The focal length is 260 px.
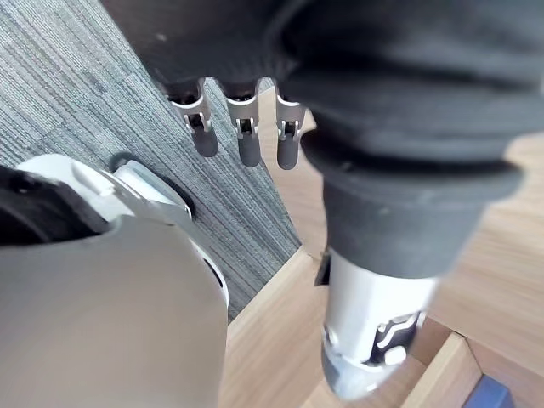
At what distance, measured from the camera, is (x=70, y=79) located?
0.473 m

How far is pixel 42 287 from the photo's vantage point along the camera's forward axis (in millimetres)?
83

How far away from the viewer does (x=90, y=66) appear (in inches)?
18.99

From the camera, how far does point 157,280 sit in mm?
124

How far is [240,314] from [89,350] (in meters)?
0.656

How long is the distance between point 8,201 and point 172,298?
8.1 centimetres

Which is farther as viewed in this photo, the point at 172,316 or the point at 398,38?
the point at 172,316

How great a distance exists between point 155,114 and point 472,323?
2.157 feet

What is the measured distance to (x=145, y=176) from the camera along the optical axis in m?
0.538

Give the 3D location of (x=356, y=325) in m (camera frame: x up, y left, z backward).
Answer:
(-0.029, -0.019, -0.064)

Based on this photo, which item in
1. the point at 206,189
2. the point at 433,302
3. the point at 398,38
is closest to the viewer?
the point at 398,38

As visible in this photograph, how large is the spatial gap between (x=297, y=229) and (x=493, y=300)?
17.12 inches

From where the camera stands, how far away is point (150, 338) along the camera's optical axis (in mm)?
105

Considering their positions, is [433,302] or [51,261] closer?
[51,261]

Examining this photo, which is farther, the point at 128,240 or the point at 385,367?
the point at 128,240

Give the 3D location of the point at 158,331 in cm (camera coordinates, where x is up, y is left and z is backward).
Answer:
(-5.2, 5.2, -11.0)

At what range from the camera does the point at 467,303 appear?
0.331m

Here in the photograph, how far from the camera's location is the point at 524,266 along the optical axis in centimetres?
24.6

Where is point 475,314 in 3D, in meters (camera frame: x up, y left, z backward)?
(-0.134, -0.249, -0.329)

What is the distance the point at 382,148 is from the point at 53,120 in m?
0.627

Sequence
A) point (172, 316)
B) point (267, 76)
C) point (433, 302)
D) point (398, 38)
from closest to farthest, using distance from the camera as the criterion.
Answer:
point (398, 38) < point (267, 76) < point (172, 316) < point (433, 302)

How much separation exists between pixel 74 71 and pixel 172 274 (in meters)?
0.549

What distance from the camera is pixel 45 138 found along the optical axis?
471mm
